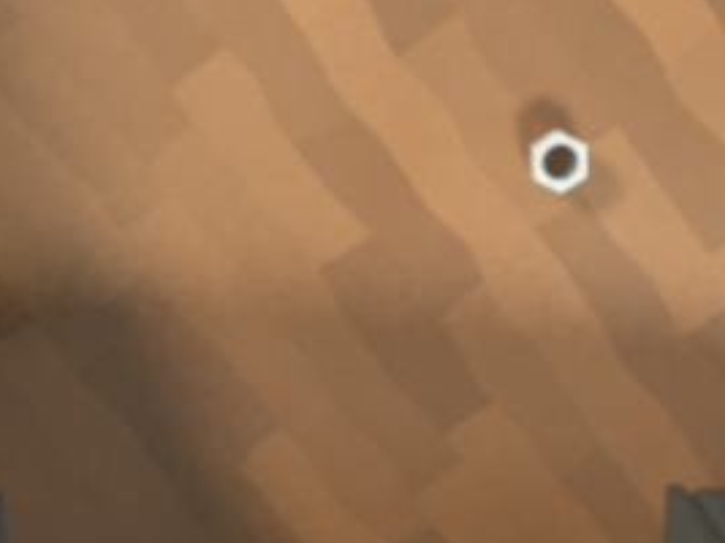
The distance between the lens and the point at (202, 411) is 15.7 cm.
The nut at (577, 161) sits 13.6 cm from the camera.
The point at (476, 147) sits 13.9 cm from the camera.
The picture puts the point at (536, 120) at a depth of 13.7 cm.
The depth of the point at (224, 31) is 13.8 cm.
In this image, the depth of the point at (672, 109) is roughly 13.5 cm.
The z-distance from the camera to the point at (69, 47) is 14.1 cm.
